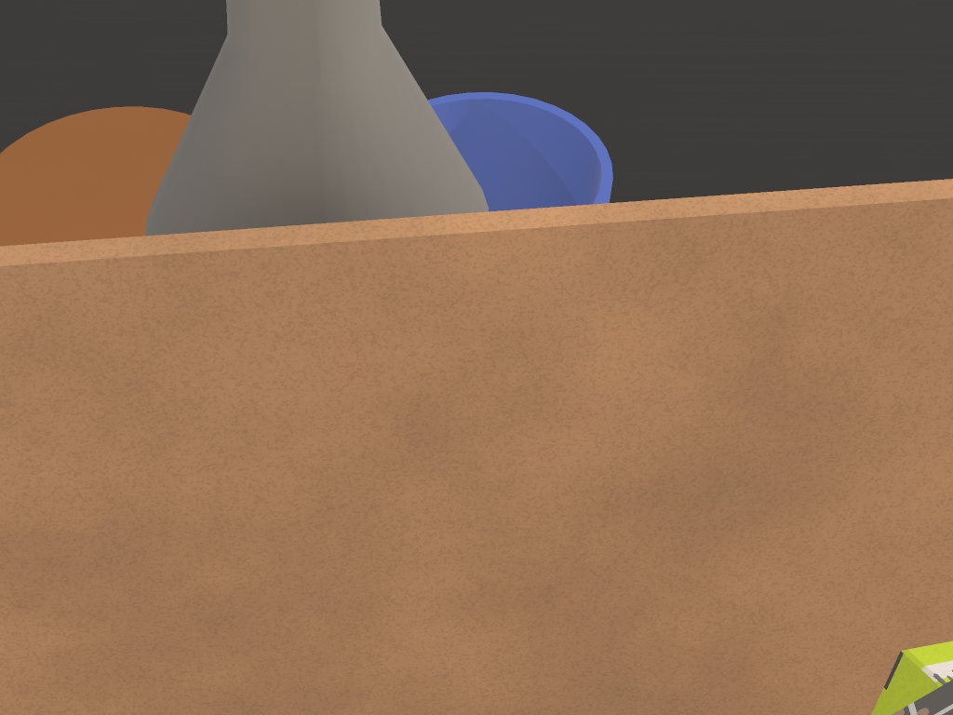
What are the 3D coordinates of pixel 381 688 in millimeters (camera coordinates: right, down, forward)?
(-23, 78, 619)

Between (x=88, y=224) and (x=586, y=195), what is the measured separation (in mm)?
136

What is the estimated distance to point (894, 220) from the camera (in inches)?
20.99

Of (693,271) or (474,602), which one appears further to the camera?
(474,602)

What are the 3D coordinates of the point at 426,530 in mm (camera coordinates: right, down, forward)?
(-11, 38, 583)

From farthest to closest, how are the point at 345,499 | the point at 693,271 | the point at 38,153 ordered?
the point at 38,153
the point at 345,499
the point at 693,271

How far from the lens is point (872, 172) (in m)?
1.175

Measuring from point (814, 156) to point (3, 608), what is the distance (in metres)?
0.653

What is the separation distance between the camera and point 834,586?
610 mm

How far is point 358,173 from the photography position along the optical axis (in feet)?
1.776

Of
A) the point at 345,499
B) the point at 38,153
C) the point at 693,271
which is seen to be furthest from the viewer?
the point at 38,153

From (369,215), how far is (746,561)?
127 mm

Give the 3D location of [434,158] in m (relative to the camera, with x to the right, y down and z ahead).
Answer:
(-0.009, -0.042, 0.556)

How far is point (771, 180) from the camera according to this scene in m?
1.179

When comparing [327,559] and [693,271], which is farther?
[327,559]

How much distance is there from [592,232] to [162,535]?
4.82 inches

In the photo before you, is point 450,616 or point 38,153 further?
point 38,153

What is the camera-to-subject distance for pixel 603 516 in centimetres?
58.6

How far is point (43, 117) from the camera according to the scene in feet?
3.808

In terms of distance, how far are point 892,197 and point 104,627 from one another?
0.666 feet

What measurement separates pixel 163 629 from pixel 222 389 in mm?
77

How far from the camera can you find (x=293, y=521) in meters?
0.577

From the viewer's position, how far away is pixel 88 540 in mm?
575
